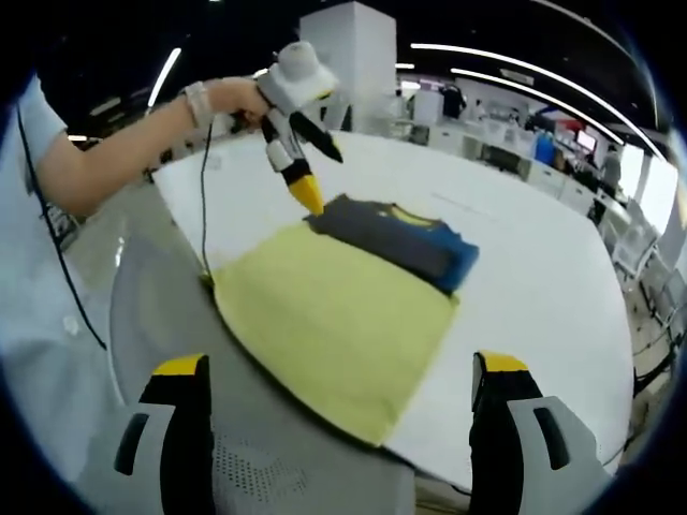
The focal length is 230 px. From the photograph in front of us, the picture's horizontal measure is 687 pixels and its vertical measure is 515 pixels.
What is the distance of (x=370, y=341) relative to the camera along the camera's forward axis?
270mm

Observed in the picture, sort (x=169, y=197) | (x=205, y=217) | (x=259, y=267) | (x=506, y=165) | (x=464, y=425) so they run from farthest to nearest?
(x=506, y=165) → (x=169, y=197) → (x=205, y=217) → (x=259, y=267) → (x=464, y=425)

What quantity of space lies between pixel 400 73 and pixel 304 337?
22.698 feet

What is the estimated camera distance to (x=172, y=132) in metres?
0.18

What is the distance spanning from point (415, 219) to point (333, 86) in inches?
13.88

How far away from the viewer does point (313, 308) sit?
312 mm

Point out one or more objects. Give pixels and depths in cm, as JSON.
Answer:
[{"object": "garment", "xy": [403, 243], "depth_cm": 41.9}]

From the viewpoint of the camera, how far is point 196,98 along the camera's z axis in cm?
17.0

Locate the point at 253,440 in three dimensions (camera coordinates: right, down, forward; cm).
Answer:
(-9.2, 19.6, 17.3)

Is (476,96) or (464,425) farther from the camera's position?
(476,96)

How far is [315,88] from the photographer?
193 mm

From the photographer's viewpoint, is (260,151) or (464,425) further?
(260,151)

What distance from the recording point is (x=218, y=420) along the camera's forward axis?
0.18 metres

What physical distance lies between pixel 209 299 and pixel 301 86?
1.090 feet

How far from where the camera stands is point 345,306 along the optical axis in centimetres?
31.5

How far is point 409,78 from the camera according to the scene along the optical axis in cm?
448.9

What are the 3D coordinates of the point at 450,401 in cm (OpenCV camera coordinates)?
(12.6, 16.5, 20.0)

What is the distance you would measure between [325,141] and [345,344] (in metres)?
0.29
